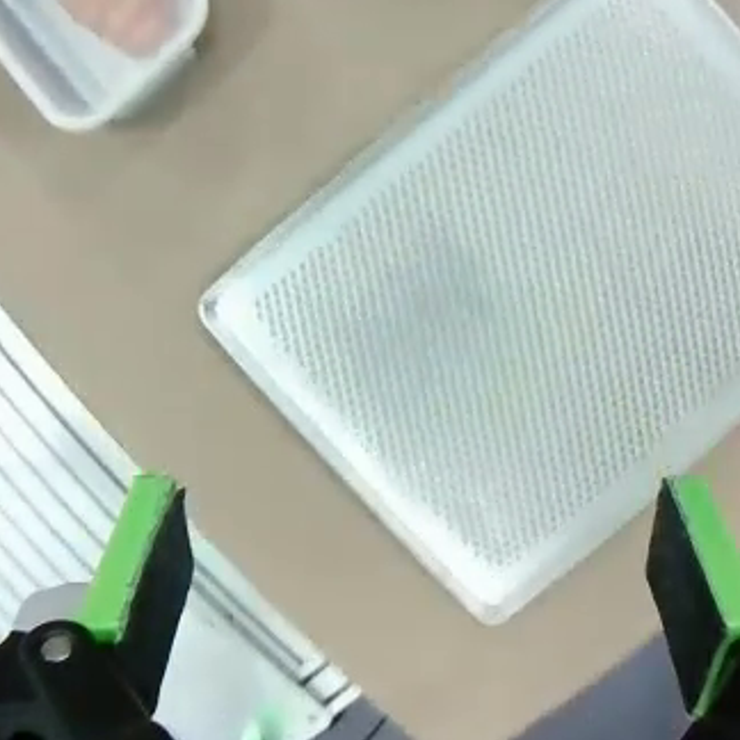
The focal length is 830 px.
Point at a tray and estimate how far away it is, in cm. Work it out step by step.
Location: (553, 270)
Opposite edges: (419, 118), (706, 449)
Apparent size = √((706 - 419)² + (449 - 118)²) = 438 px
Actual size ≈ 30.2 cm
Depth = focal length × actual size / apparent size = 830 × 30.2 / 438 = 57.2 cm
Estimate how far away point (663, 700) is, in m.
1.484
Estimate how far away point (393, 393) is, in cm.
55.0
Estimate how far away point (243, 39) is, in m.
0.543
